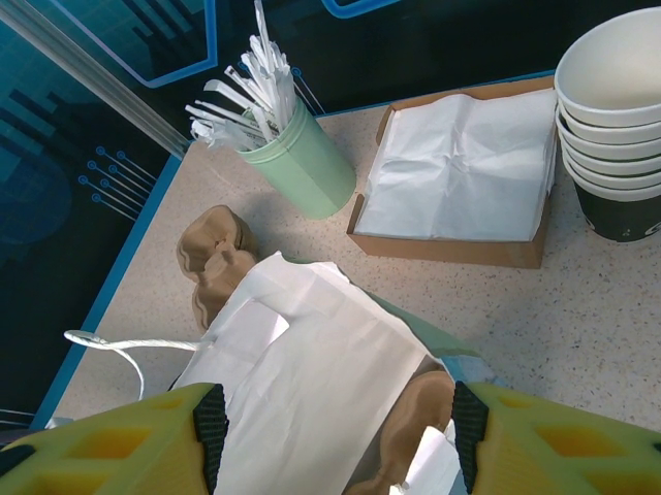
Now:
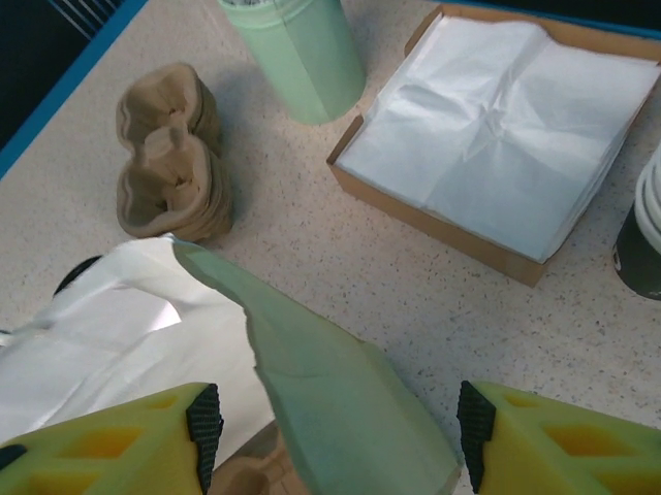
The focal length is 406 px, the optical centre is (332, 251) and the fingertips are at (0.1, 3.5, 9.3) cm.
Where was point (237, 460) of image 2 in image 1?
[353, 487]
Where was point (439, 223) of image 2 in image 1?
[446, 243]
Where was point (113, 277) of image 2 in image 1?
[248, 295]
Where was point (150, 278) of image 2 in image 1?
[267, 295]
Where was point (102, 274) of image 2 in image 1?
[239, 296]
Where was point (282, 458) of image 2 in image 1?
[391, 471]
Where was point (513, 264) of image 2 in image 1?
[514, 253]
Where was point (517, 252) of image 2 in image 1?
[511, 240]
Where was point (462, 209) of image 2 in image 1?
[459, 228]
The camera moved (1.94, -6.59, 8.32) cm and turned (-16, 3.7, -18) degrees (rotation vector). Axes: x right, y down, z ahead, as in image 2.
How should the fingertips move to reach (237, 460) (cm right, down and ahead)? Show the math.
Same point in image 1: (353, 487)
Lens distortion: small
With the camera's turn undone = (353, 487) rotated by (16, -3.7, 18) degrees = (276, 347)
Shift in y = 347 - 460 = -113 px
Pixels from centre = 347 - 251 = 96 px
Depth = (focal length · move down - pixels from centre · move ahead) / shift = (406 · (-6.59) - 96 · 8.32) / (-113) = (-2675.54 - 798.72) / (-113) = -3474.26 / (-113) = 30.7 cm
Right of the camera ≈ -7.3 cm
Down from the camera ≈ 15.9 cm
Offset = (right, down, depth) - fingertips = (-7.3, 15.9, 30.7) - (0.1, 3.5, 9.3) = (-7.4, 12.4, 21.4) cm
Would closing now pinch that exact spot? no
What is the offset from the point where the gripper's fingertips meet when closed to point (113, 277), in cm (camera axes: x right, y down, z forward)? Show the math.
Same point in image 1: (248, 295)
Lens distortion: small
With the camera's turn undone = (248, 295) rotated by (16, -3.7, 18) degrees = (227, 149)
Shift in y = 149 - 277 = -128 px
Pixels from centre = 149 - 251 = -102 px
Depth = (focal length · move down - pixels from centre · move ahead) / shift = (406 · (-6.59) - (-102) · 8.32) / (-128) = (-2675.54 - (-848.64)) / (-128) = -1826.9 / (-128) = 14.3 cm
Right of the camera = (x - centre x) · depth / focal length = (113 - 332) · 14.3 / 406 = -7.7 cm
Down from the camera = (y - centre y) · depth / focal length = (277 - 251) · 14.3 / 406 = 0.9 cm
Offset = (right, down, depth) - fingertips = (-7.7, 0.9, 14.3) - (0.1, 3.5, 9.3) = (-7.8, -2.6, 5.0) cm
Would closing now pinch that exact spot? no
